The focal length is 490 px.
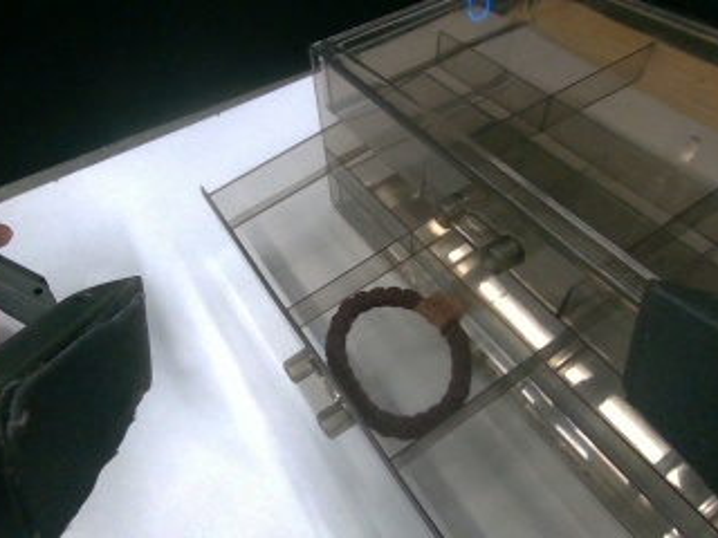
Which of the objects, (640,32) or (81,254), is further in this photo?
(81,254)

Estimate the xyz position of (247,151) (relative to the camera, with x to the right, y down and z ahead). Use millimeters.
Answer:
(-77, -82, 336)

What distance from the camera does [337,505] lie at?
198 mm

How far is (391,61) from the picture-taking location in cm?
23.0

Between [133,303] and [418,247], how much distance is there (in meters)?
0.15

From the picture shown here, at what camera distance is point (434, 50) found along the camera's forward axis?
0.786ft

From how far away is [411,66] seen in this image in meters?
0.24

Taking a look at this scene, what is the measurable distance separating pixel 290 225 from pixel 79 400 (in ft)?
0.76

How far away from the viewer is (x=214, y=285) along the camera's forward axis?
0.880ft

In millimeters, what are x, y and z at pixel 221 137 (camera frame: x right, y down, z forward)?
(-100, -95, 347)

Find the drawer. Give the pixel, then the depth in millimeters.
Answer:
[333,270], 269 millimeters

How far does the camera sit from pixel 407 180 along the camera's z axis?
0.20m

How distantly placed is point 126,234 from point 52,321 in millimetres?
251

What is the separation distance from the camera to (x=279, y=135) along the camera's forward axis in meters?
0.34

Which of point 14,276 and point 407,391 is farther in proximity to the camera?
point 407,391

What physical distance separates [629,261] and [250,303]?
18.3 centimetres

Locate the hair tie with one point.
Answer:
[400,362]

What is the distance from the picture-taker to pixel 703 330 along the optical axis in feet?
0.25

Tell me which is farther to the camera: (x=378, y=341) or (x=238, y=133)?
(x=238, y=133)
